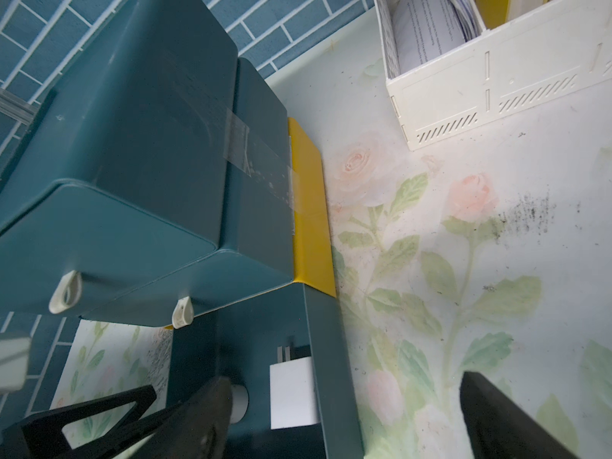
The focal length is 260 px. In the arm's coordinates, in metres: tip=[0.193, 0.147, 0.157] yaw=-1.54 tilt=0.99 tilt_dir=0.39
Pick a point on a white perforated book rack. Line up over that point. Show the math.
White perforated book rack: at (573, 43)
Going straight down, the gripper lands at: (424, 373)
Offset right in the picture ≈ 0.157 m
Offset up in the picture ≈ 0.227 m
Picture right, in the arm's axes = (cos(yaw), sin(yaw)) = (cos(-1.54), sin(-1.54)) = (0.031, -1.000)
Picture up, in the arm's axes = (-sin(yaw), cos(yaw)) = (1.000, 0.031)
Move = offset right × picture right + offset up × picture up = 0.157 × (0.031, -1.000) + 0.227 × (1.000, 0.031) = (0.232, -0.150) m
Target = tip + move = (0.193, 0.147) + (0.232, -0.150) = (0.425, -0.003) m
Length of the move = √(0.232² + (-0.150)²) = 0.276 m
Lined up to begin with (within 0.02 m)? 0.276 ≥ 0.02, so no
